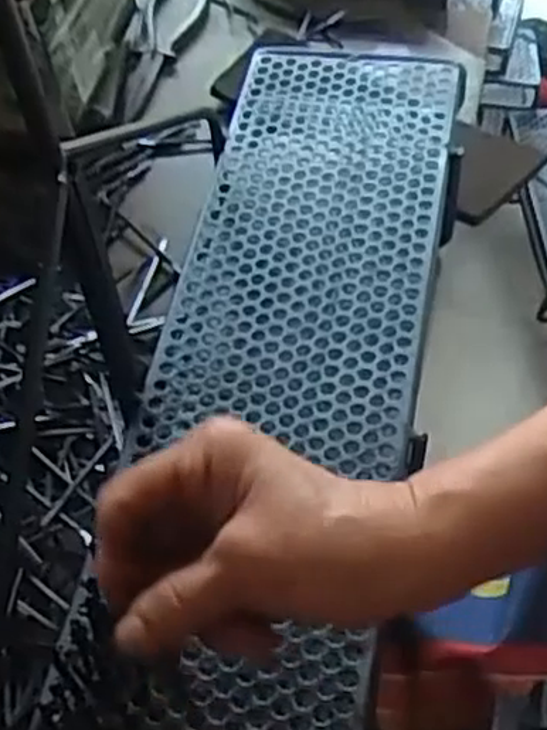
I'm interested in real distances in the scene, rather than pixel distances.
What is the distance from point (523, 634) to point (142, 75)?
1.791 feet

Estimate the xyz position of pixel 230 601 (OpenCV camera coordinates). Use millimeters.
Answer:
(-15, 81, 317)

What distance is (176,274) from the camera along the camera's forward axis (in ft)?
2.187

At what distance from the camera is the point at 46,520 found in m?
0.532

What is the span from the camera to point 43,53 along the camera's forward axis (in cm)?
68.3

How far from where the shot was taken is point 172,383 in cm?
62.3

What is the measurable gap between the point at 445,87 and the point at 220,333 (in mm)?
220

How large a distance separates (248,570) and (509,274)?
3.303 ft

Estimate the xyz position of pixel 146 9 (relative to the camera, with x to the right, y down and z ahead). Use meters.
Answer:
(-0.109, -0.303, 0.839)

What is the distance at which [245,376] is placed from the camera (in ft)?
2.059

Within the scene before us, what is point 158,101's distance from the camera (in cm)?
78.4

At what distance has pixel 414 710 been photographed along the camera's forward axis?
0.490 metres

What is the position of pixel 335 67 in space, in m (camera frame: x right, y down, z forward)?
(0.041, -0.200, 0.661)

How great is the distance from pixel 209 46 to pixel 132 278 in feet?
0.818

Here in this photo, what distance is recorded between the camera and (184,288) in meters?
0.663

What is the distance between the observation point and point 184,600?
1.045ft
